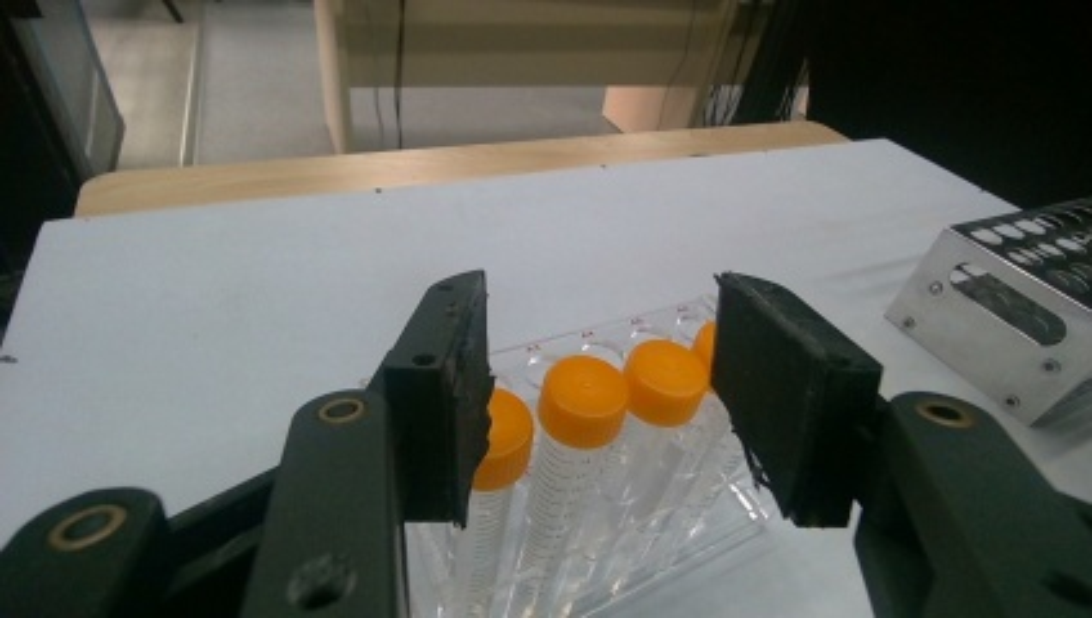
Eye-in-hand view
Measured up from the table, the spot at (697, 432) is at 3.7 in.
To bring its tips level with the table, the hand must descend 5.8 in.
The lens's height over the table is 8.7 in.
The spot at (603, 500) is 2.8 in above the table.
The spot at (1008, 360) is 1.1 in above the table.
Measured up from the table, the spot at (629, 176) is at 0.0 in.
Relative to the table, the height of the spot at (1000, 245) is 2.9 in.
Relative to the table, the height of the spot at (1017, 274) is 2.8 in.
